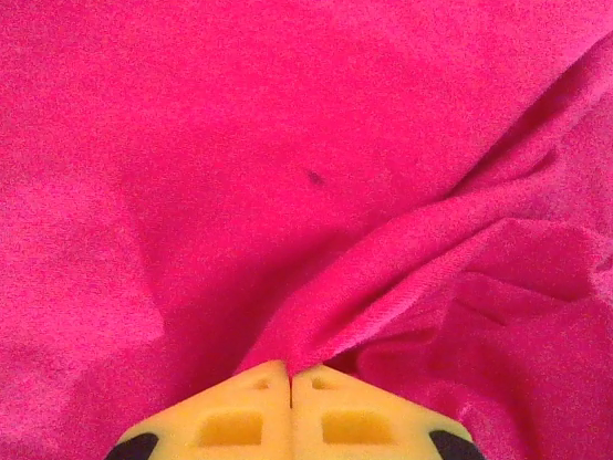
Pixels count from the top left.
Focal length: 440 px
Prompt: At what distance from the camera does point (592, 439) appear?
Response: Maybe 14.1cm.

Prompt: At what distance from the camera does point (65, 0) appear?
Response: Maybe 12.0cm.

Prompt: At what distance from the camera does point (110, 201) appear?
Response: Maybe 12.5cm.

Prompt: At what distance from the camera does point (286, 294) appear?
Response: Maybe 14.5cm.

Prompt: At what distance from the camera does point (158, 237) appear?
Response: Maybe 13.3cm.

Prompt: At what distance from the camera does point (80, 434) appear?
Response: Maybe 12.4cm.

